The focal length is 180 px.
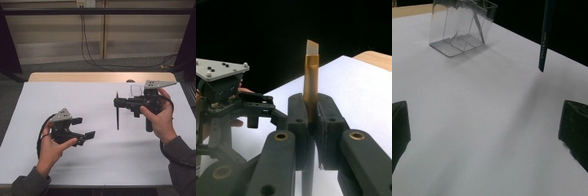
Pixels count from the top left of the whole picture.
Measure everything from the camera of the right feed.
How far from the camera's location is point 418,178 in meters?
0.155

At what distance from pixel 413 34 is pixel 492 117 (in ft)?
0.803

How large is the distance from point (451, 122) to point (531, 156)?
0.345 feet

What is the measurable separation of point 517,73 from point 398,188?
28.2 cm

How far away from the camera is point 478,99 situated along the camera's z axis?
0.870ft

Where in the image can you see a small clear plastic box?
[462,25]

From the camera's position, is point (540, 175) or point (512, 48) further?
point (512, 48)

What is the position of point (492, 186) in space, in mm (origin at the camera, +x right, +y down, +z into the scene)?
(2, 87, 176)

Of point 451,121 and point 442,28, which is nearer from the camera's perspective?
point 451,121

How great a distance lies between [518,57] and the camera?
1.369ft

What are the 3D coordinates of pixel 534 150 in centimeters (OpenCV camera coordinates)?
(5.4, 6.6, 22.9)

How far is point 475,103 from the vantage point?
25.6cm

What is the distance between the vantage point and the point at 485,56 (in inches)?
14.71

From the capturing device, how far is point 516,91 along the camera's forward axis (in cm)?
31.4

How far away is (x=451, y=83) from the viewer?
0.272 meters

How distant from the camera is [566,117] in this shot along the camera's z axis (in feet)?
0.304

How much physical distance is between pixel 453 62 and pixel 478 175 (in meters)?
0.207

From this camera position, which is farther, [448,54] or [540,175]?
[448,54]
